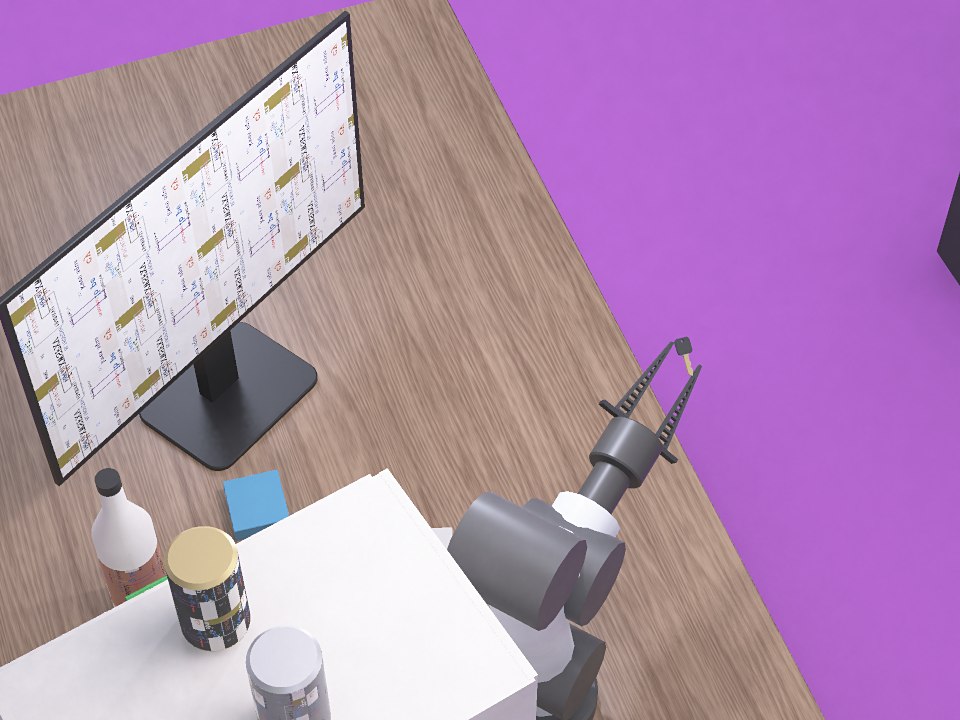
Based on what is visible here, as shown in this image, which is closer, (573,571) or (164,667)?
(164,667)

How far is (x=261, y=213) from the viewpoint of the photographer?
250.9 centimetres

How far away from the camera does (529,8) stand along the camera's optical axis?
4465 mm

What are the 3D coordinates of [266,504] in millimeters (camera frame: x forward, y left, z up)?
(2564, 289, -195)

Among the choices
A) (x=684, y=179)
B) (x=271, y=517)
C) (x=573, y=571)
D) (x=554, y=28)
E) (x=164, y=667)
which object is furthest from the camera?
(x=554, y=28)

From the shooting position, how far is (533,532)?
77.68 inches

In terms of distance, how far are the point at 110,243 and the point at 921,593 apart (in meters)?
1.87

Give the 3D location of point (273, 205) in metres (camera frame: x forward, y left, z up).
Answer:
(2.523, 0.275, 0.205)

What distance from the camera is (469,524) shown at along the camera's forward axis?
1980mm

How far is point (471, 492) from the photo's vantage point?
260.3 cm

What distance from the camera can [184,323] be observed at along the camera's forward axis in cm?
249.3

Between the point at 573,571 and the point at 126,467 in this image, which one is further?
the point at 126,467

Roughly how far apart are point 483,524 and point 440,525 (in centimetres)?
59.8

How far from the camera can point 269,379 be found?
8.883 ft

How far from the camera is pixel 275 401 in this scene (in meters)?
2.68

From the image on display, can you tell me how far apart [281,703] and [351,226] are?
1.36 metres

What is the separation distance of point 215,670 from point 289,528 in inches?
6.51
